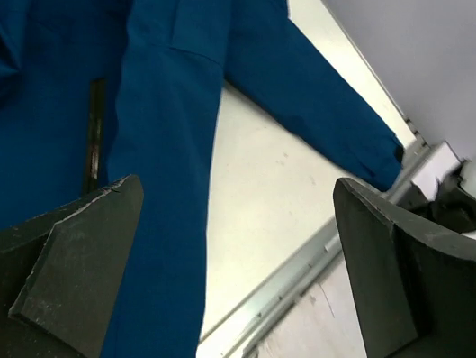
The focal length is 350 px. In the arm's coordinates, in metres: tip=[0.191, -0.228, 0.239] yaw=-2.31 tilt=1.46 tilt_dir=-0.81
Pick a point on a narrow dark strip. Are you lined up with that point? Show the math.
Narrow dark strip: pixel (96, 133)
Going straight down, the gripper lands at: (108, 275)
Offset right in the picture ≈ -0.044 m
Offset up in the picture ≈ 0.111 m
Picture right, in the arm's axes = (cos(yaw), sin(yaw)) = (cos(-2.31), sin(-2.31)) = (-0.674, -0.739)
Picture up, in the arm's axes = (-sin(yaw), cos(yaw)) = (0.739, -0.674)
Move = offset right × picture right + offset up × picture up = -0.044 × (-0.674, -0.739) + 0.111 × (0.739, -0.674) = (0.112, -0.042) m
Target = tip + move = (0.191, -0.228) + (0.112, -0.042) = (0.303, -0.270) m
Length of the move = √(0.112² + (-0.042)²) = 0.120 m
Lined up (within 0.02 m)? 0.120 ≥ 0.02, so no
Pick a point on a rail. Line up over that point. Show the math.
Rail: pixel (300, 277)
Going straight down, the gripper lands at: (108, 275)
Offset right in the picture ≈ 0.216 m
Offset up in the picture ≈ 0.024 m
Picture right, in the arm's axes = (cos(yaw), sin(yaw)) = (cos(-2.31), sin(-2.31)) = (-0.674, -0.739)
Picture up, in the arm's axes = (-sin(yaw), cos(yaw)) = (0.739, -0.674)
Move = offset right × picture right + offset up × picture up = 0.216 × (-0.674, -0.739) + 0.024 × (0.739, -0.674) = (-0.128, -0.176) m
Target = tip + move = (0.191, -0.228) + (-0.128, -0.176) = (0.063, -0.404) m
Length of the move = √((-0.128)² + (-0.176)²) = 0.218 m
Already lined up (within 0.02 m)? 0.218 ≥ 0.02, so no
